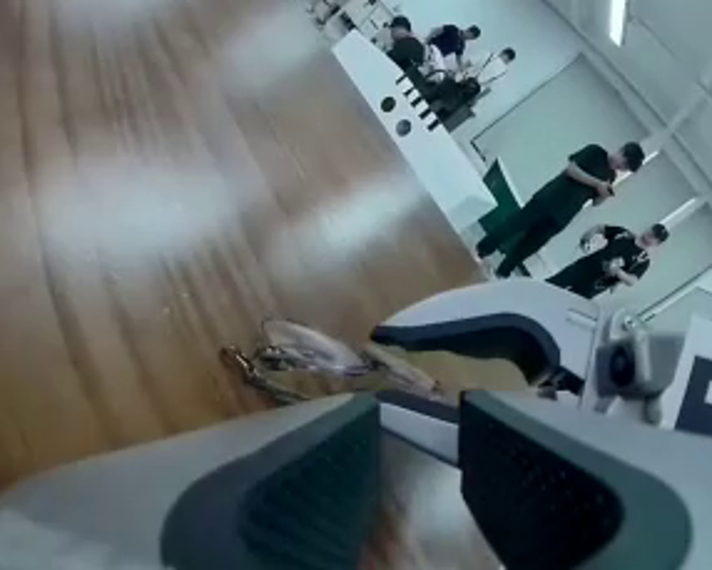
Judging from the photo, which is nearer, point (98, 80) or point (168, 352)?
point (168, 352)

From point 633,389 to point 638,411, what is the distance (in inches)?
0.41

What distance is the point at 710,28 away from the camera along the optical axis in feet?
5.49

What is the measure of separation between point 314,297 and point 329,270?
3.3 cm

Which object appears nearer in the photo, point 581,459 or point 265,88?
point 581,459

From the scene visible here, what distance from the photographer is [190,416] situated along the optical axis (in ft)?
0.48

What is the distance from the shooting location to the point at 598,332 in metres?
0.16

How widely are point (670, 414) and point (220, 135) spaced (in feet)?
0.97

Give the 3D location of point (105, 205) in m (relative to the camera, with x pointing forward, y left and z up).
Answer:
(0.158, 0.116, 0.032)

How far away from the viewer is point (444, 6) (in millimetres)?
3865

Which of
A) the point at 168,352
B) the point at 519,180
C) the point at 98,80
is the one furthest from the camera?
the point at 519,180

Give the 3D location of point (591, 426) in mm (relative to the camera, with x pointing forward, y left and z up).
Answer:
(75, -51, -34)

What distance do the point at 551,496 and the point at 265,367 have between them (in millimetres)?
142

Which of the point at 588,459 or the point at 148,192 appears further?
the point at 148,192

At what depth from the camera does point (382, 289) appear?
0.31 meters

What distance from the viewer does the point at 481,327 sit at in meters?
0.18

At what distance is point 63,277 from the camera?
13.2 cm

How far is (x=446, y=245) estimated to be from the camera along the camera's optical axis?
50.2 cm

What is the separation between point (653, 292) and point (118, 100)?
4.93 metres

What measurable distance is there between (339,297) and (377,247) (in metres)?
0.10

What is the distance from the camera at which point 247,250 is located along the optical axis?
0.22 meters

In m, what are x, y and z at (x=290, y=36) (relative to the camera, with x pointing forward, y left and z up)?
(0.473, 0.107, 0.357)

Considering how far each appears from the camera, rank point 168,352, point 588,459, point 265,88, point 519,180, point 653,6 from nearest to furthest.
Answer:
point 588,459, point 168,352, point 265,88, point 653,6, point 519,180
